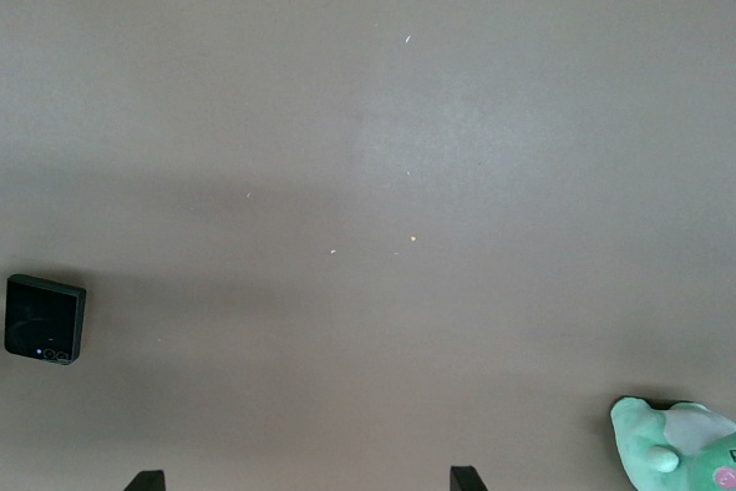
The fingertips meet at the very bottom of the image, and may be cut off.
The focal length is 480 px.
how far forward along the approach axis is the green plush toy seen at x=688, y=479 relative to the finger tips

24.4 cm

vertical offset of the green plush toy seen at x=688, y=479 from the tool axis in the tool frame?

Down 12.8 cm

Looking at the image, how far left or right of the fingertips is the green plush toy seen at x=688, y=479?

Right 32.2 cm

